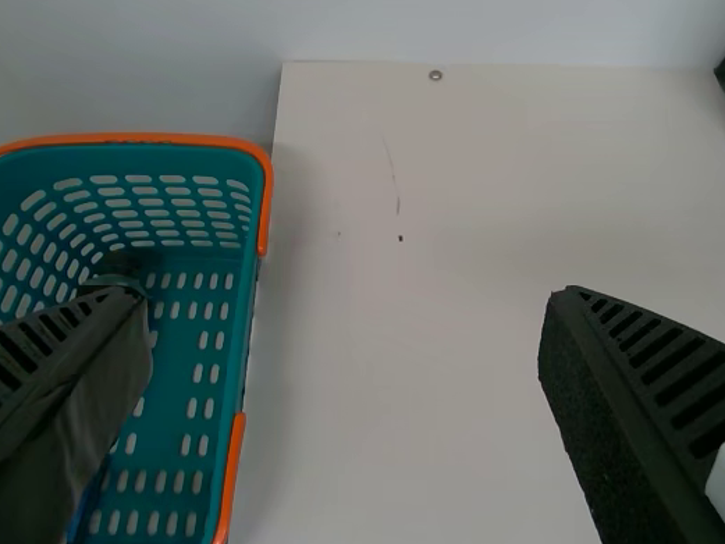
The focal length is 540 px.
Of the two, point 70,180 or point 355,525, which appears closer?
point 355,525

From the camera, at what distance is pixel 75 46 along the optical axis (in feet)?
1.95

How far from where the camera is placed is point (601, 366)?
0.09m

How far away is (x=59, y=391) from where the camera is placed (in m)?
0.08

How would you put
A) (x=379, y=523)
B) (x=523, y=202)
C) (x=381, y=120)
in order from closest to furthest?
(x=379, y=523), (x=523, y=202), (x=381, y=120)

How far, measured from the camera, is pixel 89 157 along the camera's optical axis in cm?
51.4

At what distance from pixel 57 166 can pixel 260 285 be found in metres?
0.23

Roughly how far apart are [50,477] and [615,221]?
0.52 metres

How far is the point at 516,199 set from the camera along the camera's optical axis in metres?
0.52

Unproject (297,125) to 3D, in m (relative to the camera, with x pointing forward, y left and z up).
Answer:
(0.565, 0.068, 0.153)

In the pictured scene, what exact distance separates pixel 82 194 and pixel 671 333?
1.904 ft

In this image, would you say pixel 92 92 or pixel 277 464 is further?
pixel 92 92

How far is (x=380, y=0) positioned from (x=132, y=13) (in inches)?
10.01

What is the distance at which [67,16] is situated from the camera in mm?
557

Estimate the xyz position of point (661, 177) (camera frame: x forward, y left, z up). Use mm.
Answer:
(527, -300, 95)

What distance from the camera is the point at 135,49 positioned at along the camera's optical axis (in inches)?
23.40

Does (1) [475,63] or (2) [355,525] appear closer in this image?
(2) [355,525]

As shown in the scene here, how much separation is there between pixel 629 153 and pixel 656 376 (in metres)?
0.53

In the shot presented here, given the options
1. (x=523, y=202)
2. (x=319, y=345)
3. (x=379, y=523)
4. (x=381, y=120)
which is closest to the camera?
(x=379, y=523)

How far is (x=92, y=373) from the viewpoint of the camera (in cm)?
9.2

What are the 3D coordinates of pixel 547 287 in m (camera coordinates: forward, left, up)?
(0.480, -0.166, -0.014)

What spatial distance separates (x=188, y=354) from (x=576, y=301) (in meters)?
0.56

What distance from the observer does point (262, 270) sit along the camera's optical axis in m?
0.49
